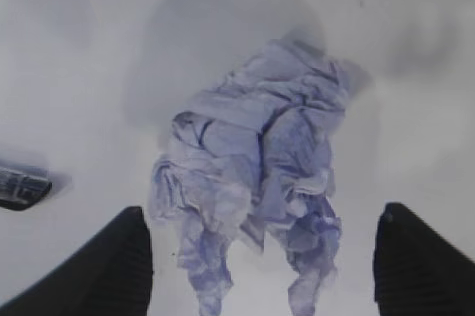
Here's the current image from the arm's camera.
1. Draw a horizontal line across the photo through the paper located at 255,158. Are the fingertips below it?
yes
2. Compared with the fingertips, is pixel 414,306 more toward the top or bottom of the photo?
bottom
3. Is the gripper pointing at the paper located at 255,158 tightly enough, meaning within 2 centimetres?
yes
